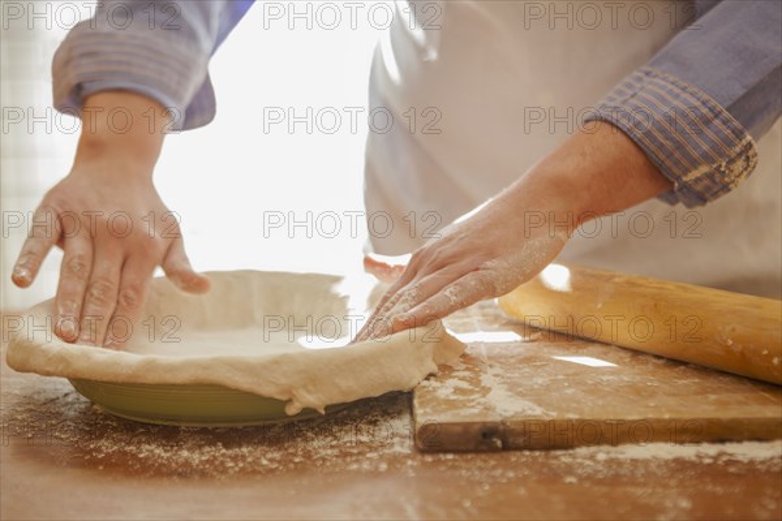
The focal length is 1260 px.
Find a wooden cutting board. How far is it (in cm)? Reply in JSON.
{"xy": [578, 395], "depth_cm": 79.8}
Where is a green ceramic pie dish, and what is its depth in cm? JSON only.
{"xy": [187, 405], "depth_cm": 77.5}
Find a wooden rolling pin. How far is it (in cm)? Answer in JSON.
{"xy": [656, 317], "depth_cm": 89.7}
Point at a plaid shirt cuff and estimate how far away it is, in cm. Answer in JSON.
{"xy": [680, 134], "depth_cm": 85.5}
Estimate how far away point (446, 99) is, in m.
1.115
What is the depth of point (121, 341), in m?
0.931
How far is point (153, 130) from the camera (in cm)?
99.3
